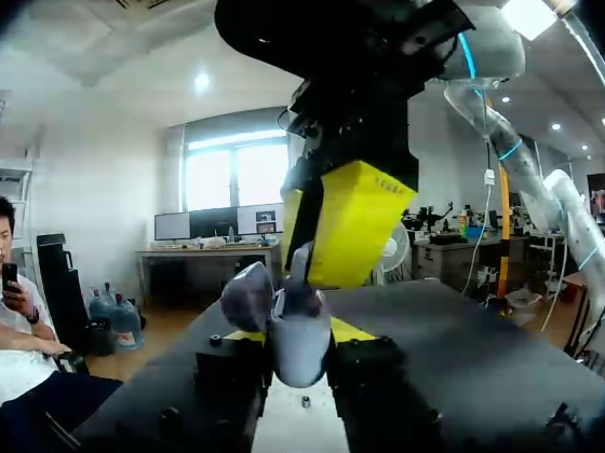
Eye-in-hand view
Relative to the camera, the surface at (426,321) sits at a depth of 1.2 feet.
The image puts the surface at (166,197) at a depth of 9.6 feet.
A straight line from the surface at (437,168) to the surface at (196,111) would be 11.0 feet long.
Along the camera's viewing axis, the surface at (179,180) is 9.7 feet out.
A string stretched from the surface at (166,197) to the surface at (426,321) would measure 11.3 feet.
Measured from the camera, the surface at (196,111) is 8.5 feet away.
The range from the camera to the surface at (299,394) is 0.7 feet.
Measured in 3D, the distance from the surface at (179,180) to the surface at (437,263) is 10.8 feet.
